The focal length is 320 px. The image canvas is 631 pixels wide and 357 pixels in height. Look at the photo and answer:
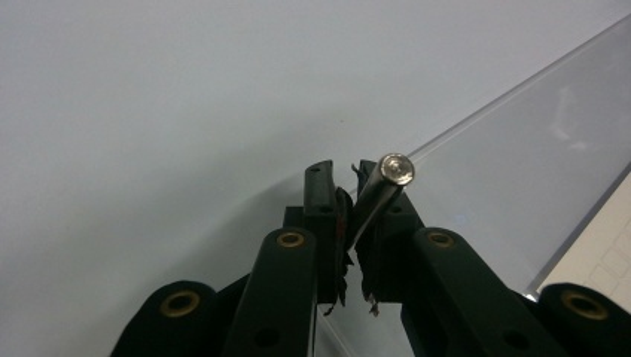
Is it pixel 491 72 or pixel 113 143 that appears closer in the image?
pixel 113 143

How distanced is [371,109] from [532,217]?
8.0 cm

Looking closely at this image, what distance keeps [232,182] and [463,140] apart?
0.333ft

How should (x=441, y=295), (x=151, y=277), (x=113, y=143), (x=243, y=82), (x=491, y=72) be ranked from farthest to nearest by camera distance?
1. (x=491, y=72)
2. (x=243, y=82)
3. (x=113, y=143)
4. (x=151, y=277)
5. (x=441, y=295)

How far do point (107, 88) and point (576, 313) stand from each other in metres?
0.167

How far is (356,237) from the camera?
0.083 metres

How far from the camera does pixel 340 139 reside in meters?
0.137

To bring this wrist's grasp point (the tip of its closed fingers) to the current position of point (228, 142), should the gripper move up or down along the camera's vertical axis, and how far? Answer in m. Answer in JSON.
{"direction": "up", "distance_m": 0.022}

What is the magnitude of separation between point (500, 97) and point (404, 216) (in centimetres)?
11.9

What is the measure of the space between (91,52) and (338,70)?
11.2 centimetres

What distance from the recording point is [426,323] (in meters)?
0.068

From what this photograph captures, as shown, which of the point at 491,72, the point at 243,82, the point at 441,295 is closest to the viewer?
the point at 441,295

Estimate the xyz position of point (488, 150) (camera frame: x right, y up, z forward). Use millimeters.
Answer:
(77, 12, 143)

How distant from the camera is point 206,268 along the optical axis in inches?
4.23

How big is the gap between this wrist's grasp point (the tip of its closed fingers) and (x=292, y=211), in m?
0.029

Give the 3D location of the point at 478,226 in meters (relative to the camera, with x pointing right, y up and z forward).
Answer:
(0.064, -0.019, 0.126)

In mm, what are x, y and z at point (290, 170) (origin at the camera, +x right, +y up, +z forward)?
(-10, 3, 128)

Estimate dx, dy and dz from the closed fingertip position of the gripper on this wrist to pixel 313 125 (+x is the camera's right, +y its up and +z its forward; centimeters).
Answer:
(-1.1, 3.0, 2.5)

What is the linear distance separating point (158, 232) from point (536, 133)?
0.553ft

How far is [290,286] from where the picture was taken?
6.0 cm

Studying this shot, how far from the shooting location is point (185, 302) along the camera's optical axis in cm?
6.0

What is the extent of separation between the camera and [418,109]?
150mm

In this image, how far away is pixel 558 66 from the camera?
0.176 metres

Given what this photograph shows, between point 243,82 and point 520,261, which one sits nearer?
point 520,261

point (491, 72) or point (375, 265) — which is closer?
point (375, 265)

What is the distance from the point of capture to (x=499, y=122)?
15.2 cm

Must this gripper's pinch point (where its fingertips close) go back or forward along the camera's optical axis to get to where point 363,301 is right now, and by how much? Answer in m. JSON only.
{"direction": "back", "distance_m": 0.024}
